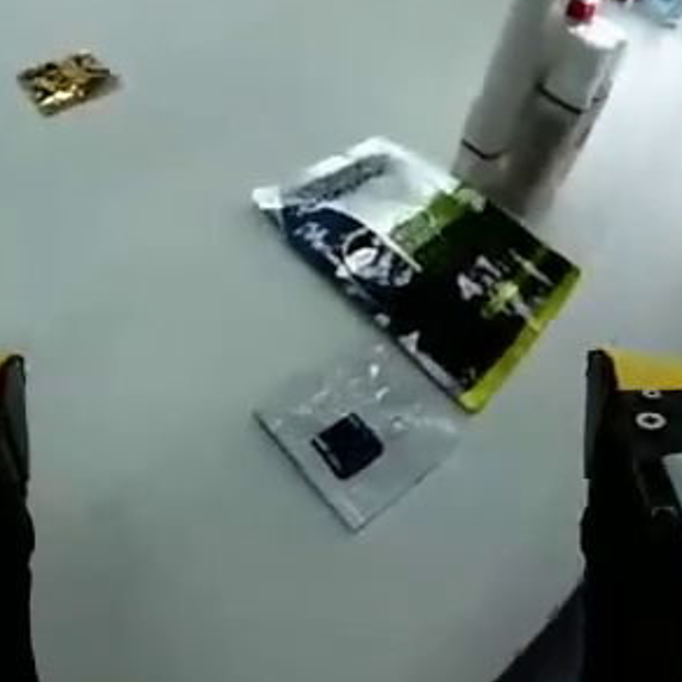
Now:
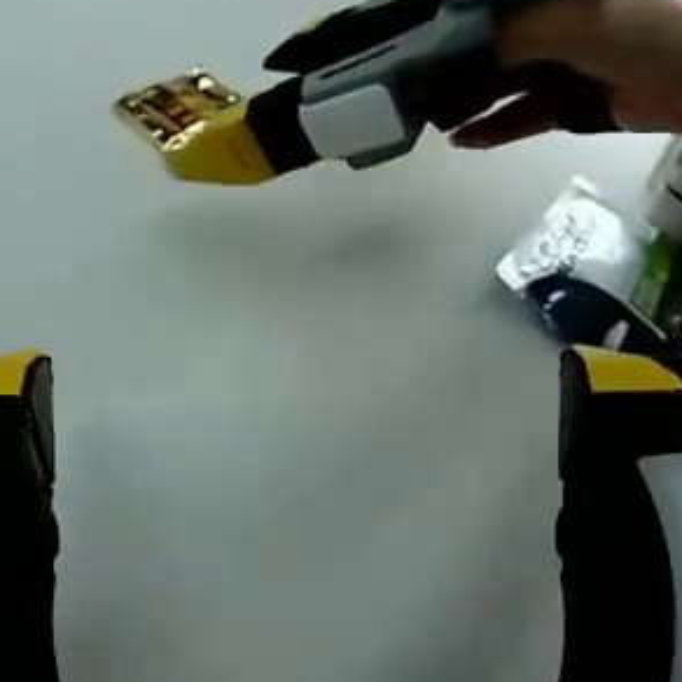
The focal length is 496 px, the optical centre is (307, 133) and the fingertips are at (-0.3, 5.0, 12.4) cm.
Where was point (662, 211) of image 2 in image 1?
[462, 163]
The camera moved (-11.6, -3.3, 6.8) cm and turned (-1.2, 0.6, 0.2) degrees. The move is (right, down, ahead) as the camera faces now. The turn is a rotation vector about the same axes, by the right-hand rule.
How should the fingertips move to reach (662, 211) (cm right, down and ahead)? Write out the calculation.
In image 1: (462, 163)
Lens distortion: too large to triangulate
Depth by eye ~ 23.4 cm
Right of the camera ~ 20.8 cm
Down from the camera ~ 4.6 cm
From the fingertips = (right, down, depth) - fingertips = (20.8, 4.6, 23.4) - (-0.3, 5.0, 12.4) = (21.1, -0.4, 11.0) cm
Between the fingers? no
